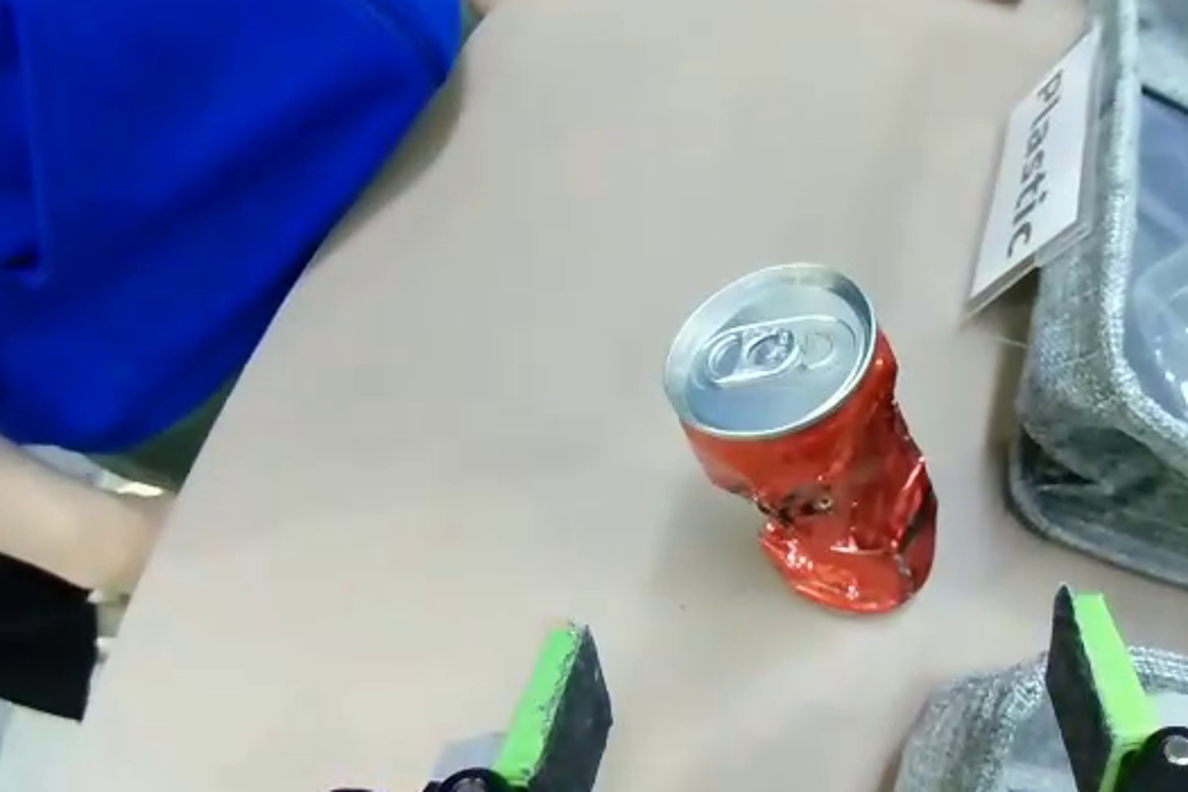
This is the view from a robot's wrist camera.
**Question:** check: width of the red can at column 781, row 367 < 3 cm?
**Answer:** No

